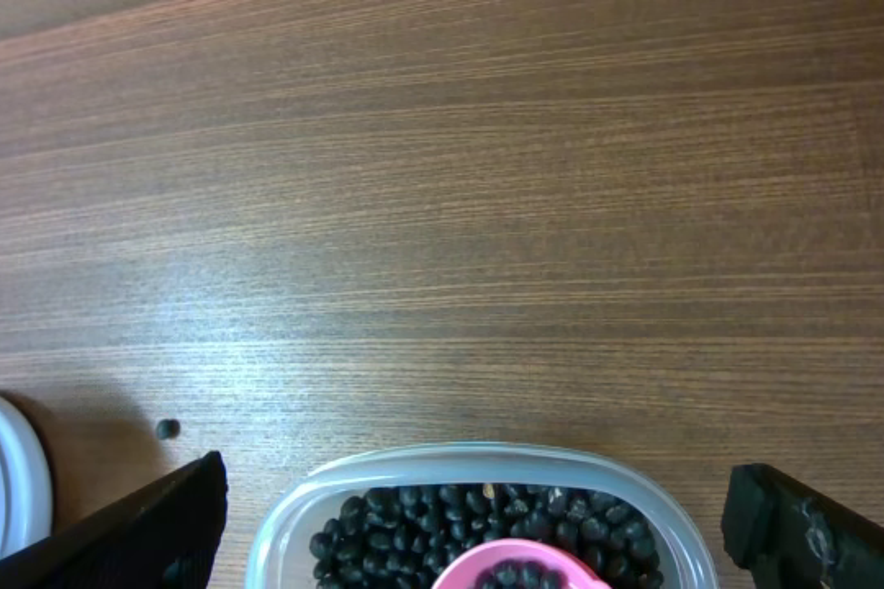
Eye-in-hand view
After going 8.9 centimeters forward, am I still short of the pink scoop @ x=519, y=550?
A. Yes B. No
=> B.
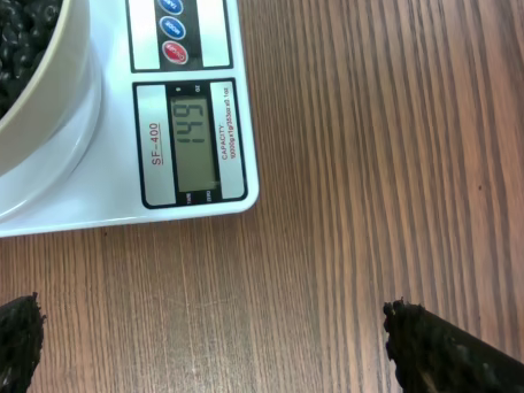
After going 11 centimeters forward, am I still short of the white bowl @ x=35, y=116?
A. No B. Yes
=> A.
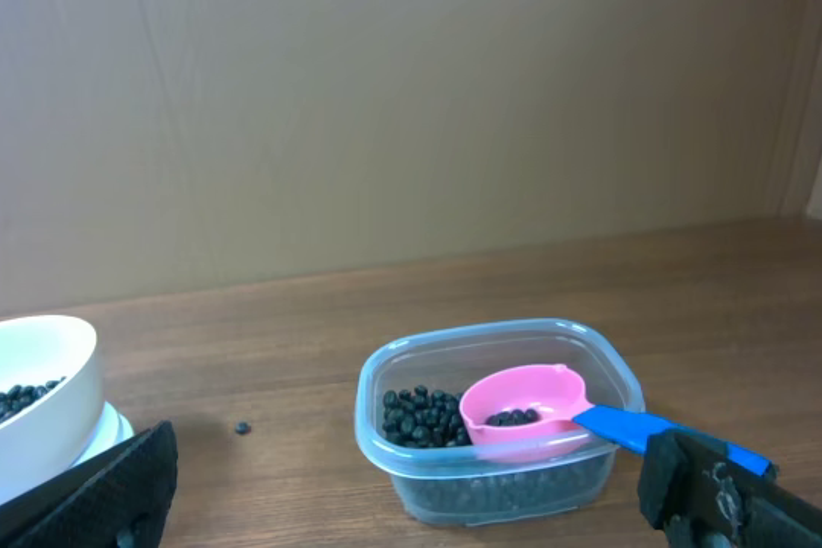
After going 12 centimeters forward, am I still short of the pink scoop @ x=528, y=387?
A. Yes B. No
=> A.
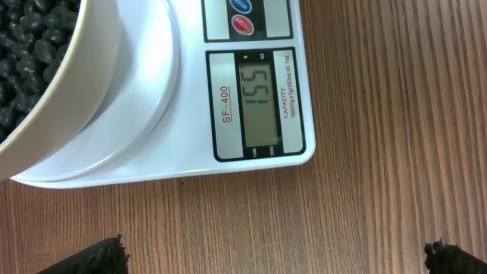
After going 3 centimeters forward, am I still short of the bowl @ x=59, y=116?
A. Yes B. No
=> A.
